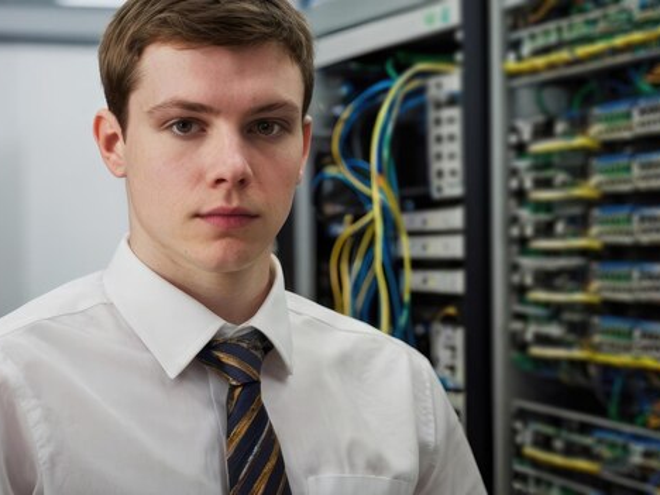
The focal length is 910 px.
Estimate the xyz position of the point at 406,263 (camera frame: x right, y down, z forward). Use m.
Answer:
(0.21, 0.04, 2.55)

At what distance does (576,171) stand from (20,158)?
137 inches

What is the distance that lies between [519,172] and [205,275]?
1.55 metres

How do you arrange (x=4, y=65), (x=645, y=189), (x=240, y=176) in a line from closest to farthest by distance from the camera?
(x=240, y=176) → (x=645, y=189) → (x=4, y=65)

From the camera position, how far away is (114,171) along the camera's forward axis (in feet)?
3.71

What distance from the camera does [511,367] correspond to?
249 centimetres

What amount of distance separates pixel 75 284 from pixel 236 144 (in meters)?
0.29

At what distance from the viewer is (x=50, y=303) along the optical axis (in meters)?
1.07

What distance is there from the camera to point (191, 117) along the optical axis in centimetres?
103

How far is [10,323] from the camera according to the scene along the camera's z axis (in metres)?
1.02

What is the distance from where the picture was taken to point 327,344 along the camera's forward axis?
126 cm

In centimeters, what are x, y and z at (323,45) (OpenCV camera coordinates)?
(-2, -60, 272)

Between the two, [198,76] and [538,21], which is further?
[538,21]

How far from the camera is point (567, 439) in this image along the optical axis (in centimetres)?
245

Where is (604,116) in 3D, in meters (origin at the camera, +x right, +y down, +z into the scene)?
(0.70, -0.33, 2.35)

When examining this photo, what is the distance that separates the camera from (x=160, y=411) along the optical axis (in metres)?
1.06

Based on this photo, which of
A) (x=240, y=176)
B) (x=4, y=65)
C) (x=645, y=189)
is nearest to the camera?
(x=240, y=176)

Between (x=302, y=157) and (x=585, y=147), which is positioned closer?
(x=302, y=157)

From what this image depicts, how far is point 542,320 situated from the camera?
8.36 feet

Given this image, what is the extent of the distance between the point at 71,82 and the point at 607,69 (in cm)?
354

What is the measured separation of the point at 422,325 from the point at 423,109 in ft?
2.00

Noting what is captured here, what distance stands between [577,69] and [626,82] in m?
0.17

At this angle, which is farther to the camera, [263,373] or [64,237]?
[64,237]
